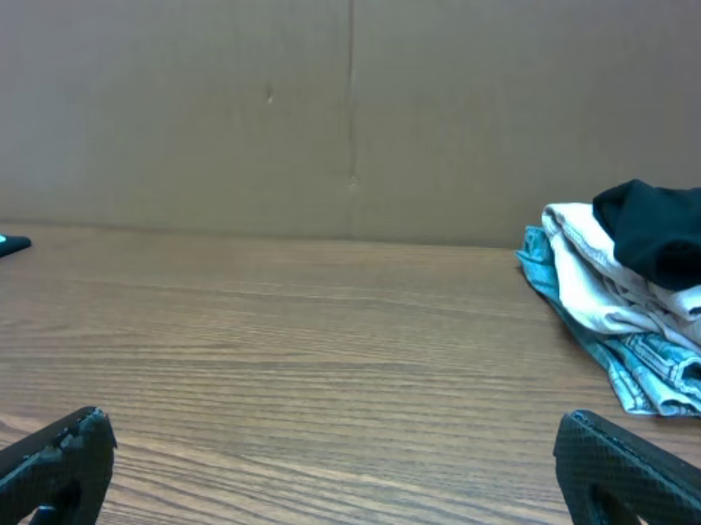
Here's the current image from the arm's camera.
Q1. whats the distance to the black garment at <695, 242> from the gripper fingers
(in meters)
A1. approx 0.308m

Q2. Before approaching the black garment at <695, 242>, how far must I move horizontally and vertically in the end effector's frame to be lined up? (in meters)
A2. Aligning the claw with the black garment at <695, 242> in gripper coordinates takes 0.227m right and 0.041m down.

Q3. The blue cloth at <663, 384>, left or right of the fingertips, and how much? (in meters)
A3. 0.230m right to line up with the blue cloth at <663, 384>.

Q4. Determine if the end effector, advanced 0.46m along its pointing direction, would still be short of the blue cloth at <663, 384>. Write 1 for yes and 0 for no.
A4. 0

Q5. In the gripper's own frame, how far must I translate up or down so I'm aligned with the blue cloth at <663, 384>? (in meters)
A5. The up/down move of the end effector in its own frame that lines it up with the blue cloth at <663, 384> is 0.144m down.

